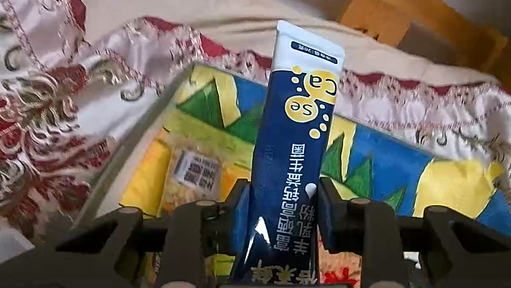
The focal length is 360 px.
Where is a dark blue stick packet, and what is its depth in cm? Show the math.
Pixel: (281, 241)
Edges: (254, 150), (321, 162)
Size in pixels = √((321 - 254)² + (162 - 150)²) = 68 px
Actual size ≈ 2.6 cm
Depth = focal length × actual size / size in pixels = 360 × 2.6 / 68 = 13.8 cm
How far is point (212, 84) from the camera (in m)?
0.334
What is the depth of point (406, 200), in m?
0.328
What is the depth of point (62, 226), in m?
0.151
